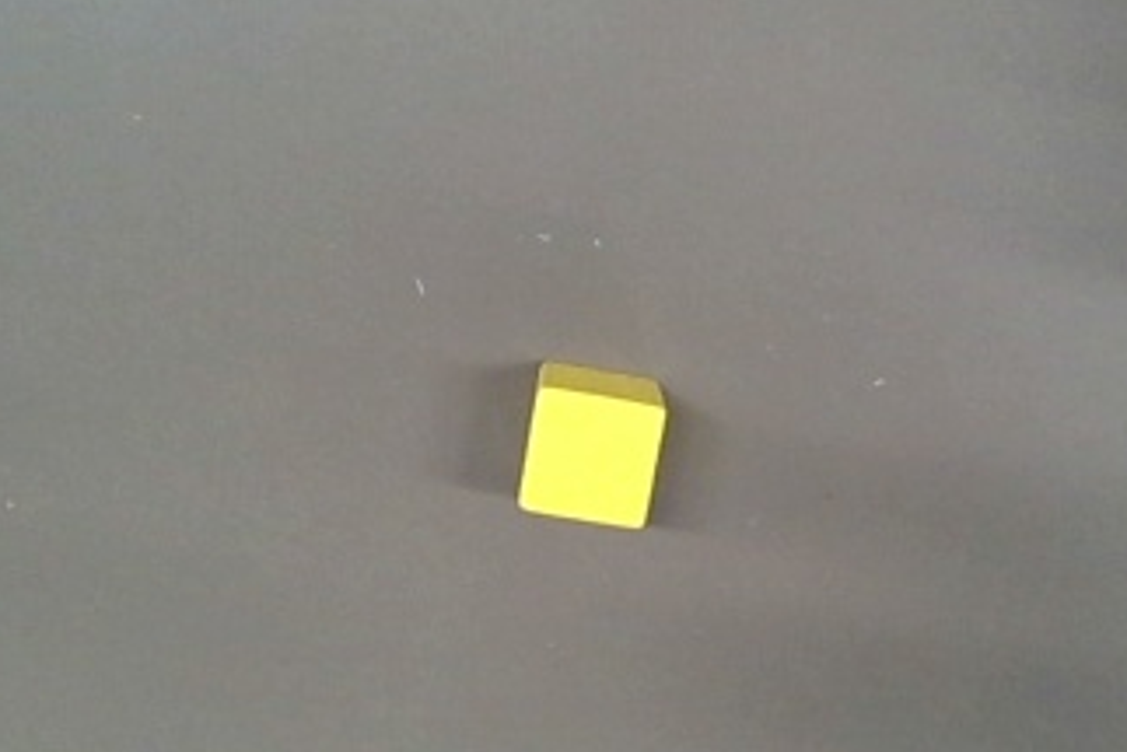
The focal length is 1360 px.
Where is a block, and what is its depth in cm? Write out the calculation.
Position in the image: (593, 445)
Edge pixels: (525, 435), (660, 457)
Apparent span = sqrt((660 - 525)^2 + (457 - 435)^2) = 137 px
True span ≈ 5.2 cm
Distance = focal length * true span / apparent span = 1360 * 5.2 / 137 = 51.6 cm
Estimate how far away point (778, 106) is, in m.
0.548
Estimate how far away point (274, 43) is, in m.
0.532
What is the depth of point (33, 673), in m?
0.573
